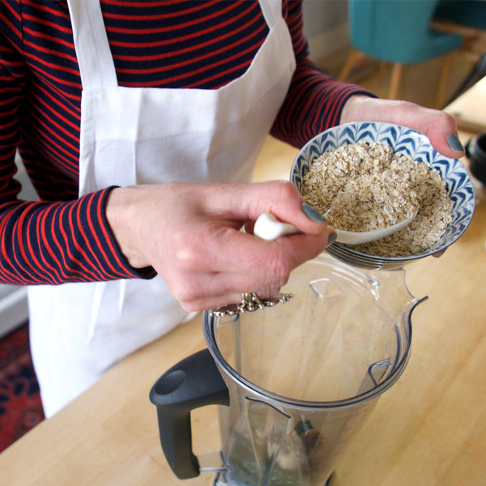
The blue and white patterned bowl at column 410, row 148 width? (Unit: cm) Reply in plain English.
The width across the blue and white patterned bowl at column 410, row 148 works out to 12.1 cm.
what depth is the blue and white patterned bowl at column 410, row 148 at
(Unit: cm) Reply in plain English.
The z-distance from the camera to the blue and white patterned bowl at column 410, row 148 is 48.1 cm.
